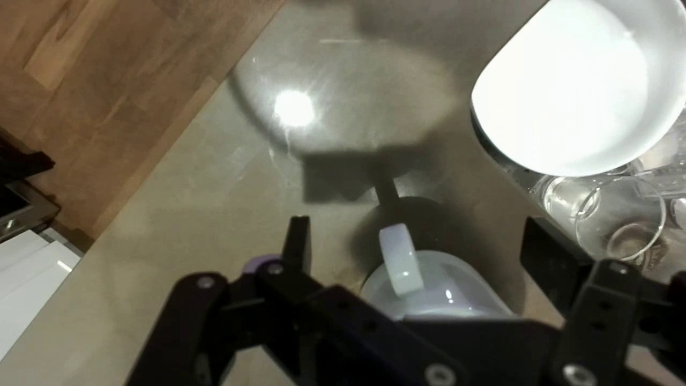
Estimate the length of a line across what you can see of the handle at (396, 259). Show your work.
True size ≈ 1.5 cm
Edges: (383, 264), (415, 254)
Apparent size = √((415 - 383)² + (264 - 254)²) = 34 px
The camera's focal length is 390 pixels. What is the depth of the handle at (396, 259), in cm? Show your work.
Depth = focal length · true size / apparent size = 390 · 1.5 / 34 = 17.2 cm
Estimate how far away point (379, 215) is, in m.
0.224
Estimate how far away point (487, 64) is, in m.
0.198
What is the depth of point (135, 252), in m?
0.237
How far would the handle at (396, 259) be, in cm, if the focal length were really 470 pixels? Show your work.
Depth = focal length · true size / apparent size = 470 · 1.5 / 34 = 20.7 cm
